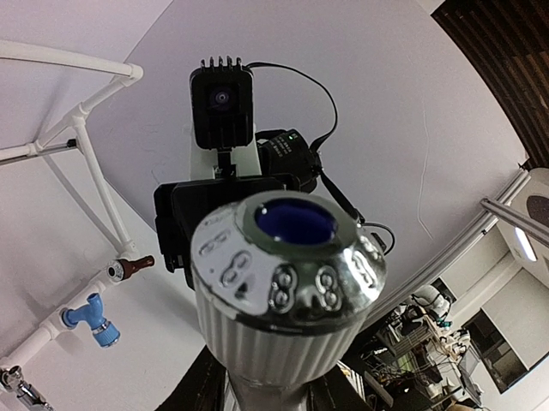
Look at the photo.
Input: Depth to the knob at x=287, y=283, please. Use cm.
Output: approximately 5.0 centimetres
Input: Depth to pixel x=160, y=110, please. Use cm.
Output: approximately 73.9 centimetres
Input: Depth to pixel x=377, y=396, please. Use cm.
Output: approximately 107.2 centimetres
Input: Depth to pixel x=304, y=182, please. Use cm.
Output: approximately 27.4 centimetres
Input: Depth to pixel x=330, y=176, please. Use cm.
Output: approximately 72.3 centimetres
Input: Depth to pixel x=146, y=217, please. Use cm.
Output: approximately 82.4 centimetres
